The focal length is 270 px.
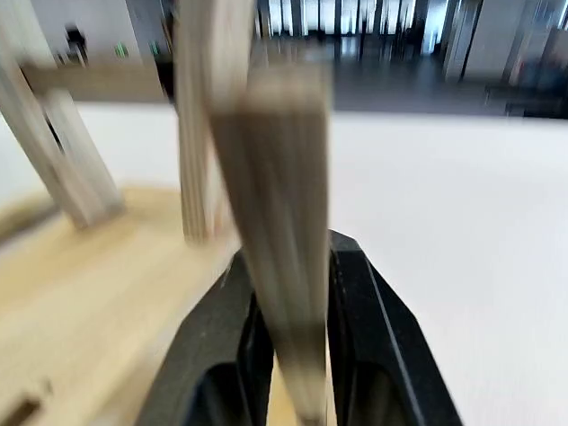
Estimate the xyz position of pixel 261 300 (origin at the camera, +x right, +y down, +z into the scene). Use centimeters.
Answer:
(-0.5, 1.9, 5.9)

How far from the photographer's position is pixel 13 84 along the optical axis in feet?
0.551

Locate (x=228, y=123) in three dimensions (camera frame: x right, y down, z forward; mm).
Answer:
(-9, -15, 46)

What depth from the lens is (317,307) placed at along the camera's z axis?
0.194 feet

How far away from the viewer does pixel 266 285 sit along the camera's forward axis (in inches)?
2.24

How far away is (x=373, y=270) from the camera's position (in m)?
0.067

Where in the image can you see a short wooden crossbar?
[281, 213]

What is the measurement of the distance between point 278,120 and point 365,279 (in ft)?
0.137

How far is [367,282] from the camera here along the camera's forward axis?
6.4 cm

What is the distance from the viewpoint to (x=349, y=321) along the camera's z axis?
2.18 inches

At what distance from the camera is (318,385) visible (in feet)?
0.239

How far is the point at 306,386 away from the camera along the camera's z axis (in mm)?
72
